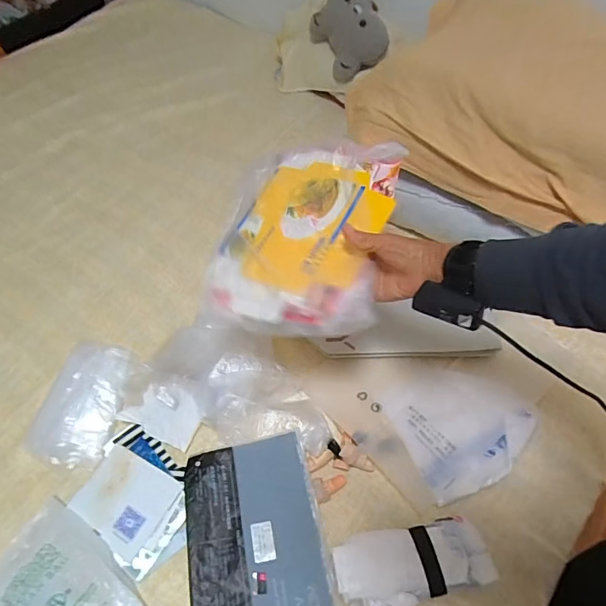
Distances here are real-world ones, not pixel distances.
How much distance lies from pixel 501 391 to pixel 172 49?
112.9cm

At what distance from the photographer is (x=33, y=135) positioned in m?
1.019

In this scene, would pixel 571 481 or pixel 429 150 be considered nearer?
pixel 571 481

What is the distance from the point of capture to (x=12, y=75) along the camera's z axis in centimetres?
107.0

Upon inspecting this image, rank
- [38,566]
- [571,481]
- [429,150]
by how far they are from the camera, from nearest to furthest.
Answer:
[38,566]
[571,481]
[429,150]

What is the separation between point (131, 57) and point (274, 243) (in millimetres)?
853

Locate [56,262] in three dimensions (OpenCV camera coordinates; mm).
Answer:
(-489, -80, 840)

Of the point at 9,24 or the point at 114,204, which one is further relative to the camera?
the point at 9,24

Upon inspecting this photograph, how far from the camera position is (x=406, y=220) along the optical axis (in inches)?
33.71

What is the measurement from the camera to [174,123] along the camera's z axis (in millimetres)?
1015

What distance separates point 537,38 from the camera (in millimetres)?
686

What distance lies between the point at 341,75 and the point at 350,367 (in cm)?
66.2

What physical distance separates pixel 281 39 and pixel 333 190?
0.691 meters

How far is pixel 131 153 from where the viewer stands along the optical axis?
38.88 inches

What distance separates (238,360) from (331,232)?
0.269 m

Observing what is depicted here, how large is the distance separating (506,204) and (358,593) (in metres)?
0.612

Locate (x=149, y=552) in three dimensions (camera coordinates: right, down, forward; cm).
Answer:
(-21.4, 34.7, 57.6)

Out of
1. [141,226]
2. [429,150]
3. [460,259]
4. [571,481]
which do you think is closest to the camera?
[460,259]

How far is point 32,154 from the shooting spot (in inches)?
39.28

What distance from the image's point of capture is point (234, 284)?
0.569 m

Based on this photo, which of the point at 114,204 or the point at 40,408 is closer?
the point at 40,408

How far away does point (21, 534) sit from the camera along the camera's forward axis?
1.829ft

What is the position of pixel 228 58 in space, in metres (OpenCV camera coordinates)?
(-0.198, -0.638, 1.161)
